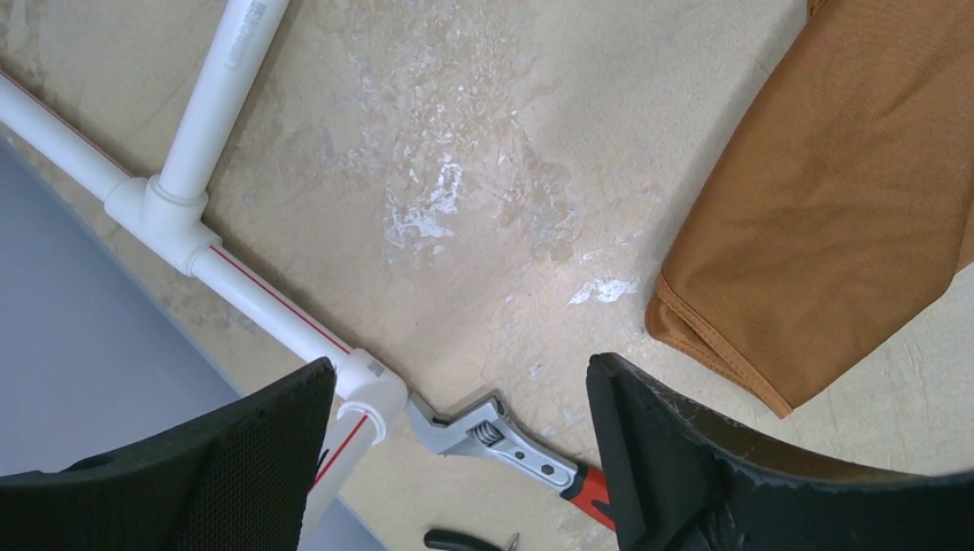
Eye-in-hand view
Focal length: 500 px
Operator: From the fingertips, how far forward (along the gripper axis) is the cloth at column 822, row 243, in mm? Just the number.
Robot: 87
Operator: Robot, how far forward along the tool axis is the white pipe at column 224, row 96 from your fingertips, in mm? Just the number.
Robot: 180
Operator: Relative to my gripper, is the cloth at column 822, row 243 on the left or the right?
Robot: right
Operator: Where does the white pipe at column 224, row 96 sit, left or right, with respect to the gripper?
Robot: left
